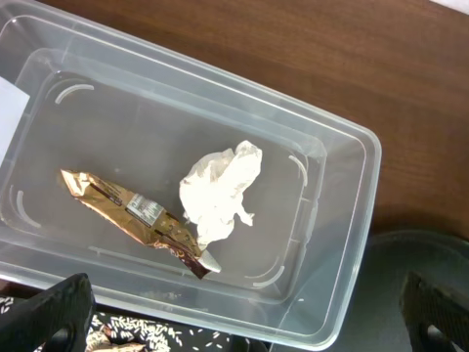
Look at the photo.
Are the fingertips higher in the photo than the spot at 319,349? yes
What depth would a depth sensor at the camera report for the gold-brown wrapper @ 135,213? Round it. 30cm
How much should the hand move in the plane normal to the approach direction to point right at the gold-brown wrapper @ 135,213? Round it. 11cm to the left; 9cm down
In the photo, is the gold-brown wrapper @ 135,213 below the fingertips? no
